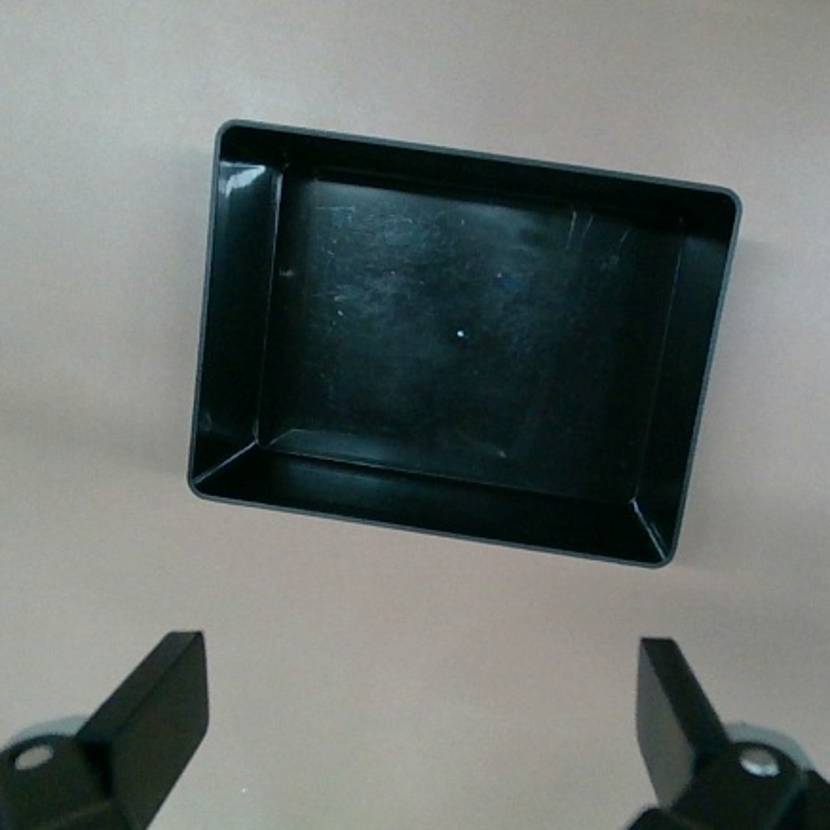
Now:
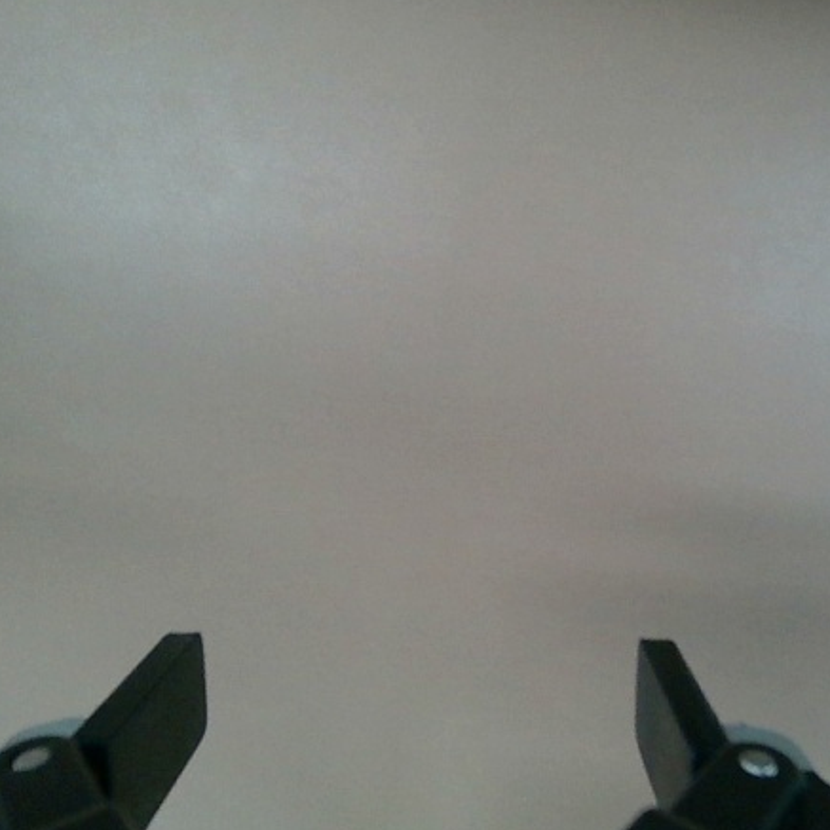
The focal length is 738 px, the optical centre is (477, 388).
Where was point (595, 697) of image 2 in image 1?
[559, 672]
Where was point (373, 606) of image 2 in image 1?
[345, 559]
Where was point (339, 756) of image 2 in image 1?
[300, 702]
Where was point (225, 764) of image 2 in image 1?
hidden
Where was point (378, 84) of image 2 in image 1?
[395, 29]
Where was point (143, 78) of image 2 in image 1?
[158, 4]
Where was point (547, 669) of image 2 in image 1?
[514, 639]
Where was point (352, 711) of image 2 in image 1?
[316, 659]
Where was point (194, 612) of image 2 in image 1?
[170, 546]
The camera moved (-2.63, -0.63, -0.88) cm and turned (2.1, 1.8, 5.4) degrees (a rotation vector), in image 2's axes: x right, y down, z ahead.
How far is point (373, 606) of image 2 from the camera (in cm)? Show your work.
Same point in image 1: (345, 559)
Lens distortion: small
Without the rotation = (345, 559) rotated by (-2.1, -1.8, -5.4) degrees = (338, 602)
Disparity in x = 338 - 373 = -35 px
Pixels from centre = 338 - 477 = -139 px
Depth = (focal length * move right - pixels from centre * move ahead) / disparity = (738 * (-2.63) - (-139) * (-0.88)) / (-35) = (-1940.94 - 122.32) / (-35) = -2063.26 / (-35) = 59.0 cm
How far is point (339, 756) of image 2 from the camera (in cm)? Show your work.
Same point in image 1: (300, 702)
Lens distortion: small
Without the rotation = (300, 702) rotated by (-2.1, -1.8, -5.4) degrees = (305, 754)
Disparity in x = 305 - 339 = -34 px
Pixels from centre = 305 - 477 = -172 px
Depth = (focal length * move right - pixels from centre * move ahead) / disparity = (738 * (-2.63) - (-172) * (-0.88)) / (-34) = (-1940.94 - 151.36) / (-34) = -2092.3 / (-34) = 61.5 cm
